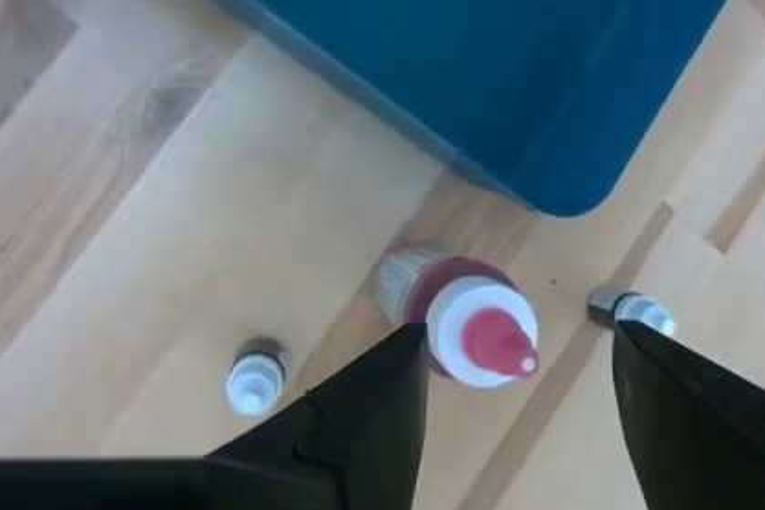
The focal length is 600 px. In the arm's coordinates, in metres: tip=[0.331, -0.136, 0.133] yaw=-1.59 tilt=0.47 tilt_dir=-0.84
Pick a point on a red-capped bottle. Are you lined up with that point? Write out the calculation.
Red-capped bottle: pixel (472, 325)
Spot straight below the gripper: (456, 319)
Error right in the picture ≈ 0.003 m
Error up in the picture ≈ -0.002 m
Picture right, in the arm's axes = (cos(yaw), sin(yaw)) = (cos(-1.59), sin(-1.59)) = (-0.019, -1.000)
Picture up, in the arm's axes = (-sin(yaw), cos(yaw)) = (1.000, -0.019)
Move = error right × picture right + error up × picture up = 0.003 × (-0.019, -1.000) + (-0.002) × (1.000, -0.019) = (-0.002, -0.003) m
Goal = tip + move = (0.331, -0.136) + (-0.002, -0.003) = (0.329, -0.139) m
Length of the move = √((-0.002)² + (-0.003)²) = 0.004 m
Lined up (within 0.02 m)? 0.004 < 0.02, so yes
